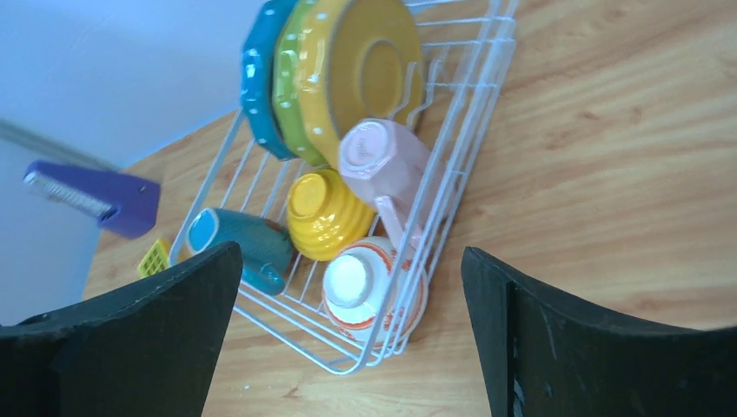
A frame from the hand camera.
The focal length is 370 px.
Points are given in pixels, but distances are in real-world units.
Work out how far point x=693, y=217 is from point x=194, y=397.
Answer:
36.5 centimetres.
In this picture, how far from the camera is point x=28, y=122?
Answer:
76.8 centimetres.
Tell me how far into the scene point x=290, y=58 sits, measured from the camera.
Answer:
33.9 centimetres.
